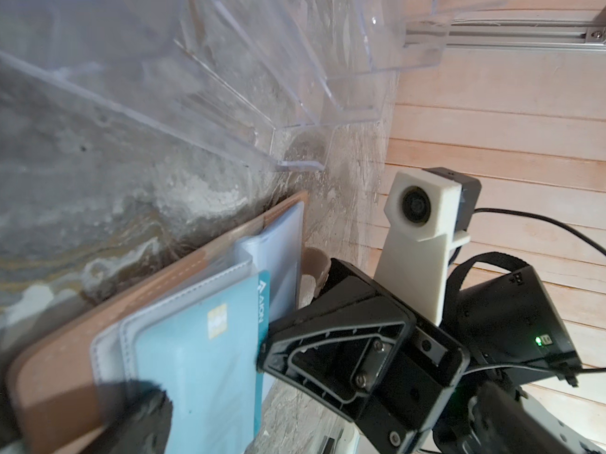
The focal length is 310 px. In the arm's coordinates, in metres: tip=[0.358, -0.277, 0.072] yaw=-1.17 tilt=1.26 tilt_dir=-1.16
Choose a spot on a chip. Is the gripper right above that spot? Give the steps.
Chip: at (217, 321)
Where the gripper would land: (201, 361)
Offset right in the image ≈ 0.010 m
Offset up in the image ≈ 0.008 m
Image right, in the arm's axes = (cos(yaw), sin(yaw)) = (cos(-1.17), sin(-1.17)) = (0.390, -0.921)
Image up, in the arm's axes = (-sin(yaw), cos(yaw)) = (0.921, 0.390)
Move = offset right · image right + offset up · image up = 0.010 · (0.390, -0.921) + 0.008 · (0.921, 0.390) = (0.011, -0.006) m
New position = tip + move = (0.358, -0.277) + (0.011, -0.006) = (0.369, -0.283) m
Distance to move = √(0.011² + (-0.006)²) = 0.013 m
Lined up (within 0.02 m)? 0.013 < 0.02, so yes
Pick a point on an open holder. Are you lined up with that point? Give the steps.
Open holder: at (58, 371)
Where the gripper would land: (201, 361)
Offset right in the image ≈ -0.033 m
Offset up in the image ≈ 0.030 m (measured parallel to the ground, though from here the point appears below the landing spot)
Image right, in the arm's axes = (cos(yaw), sin(yaw)) = (cos(-1.17), sin(-1.17)) = (0.390, -0.921)
Image up, in the arm's axes = (-sin(yaw), cos(yaw)) = (0.921, 0.390)
Move = offset right · image right + offset up · image up = -0.033 · (0.390, -0.921) + 0.030 · (0.921, 0.390) = (0.015, 0.042) m
New position = tip + move = (0.358, -0.277) + (0.015, 0.042) = (0.373, -0.235) m
Distance to move = √(0.015² + 0.042²) = 0.045 m
Lined up (within 0.02 m)? 0.045 ≥ 0.02, so no
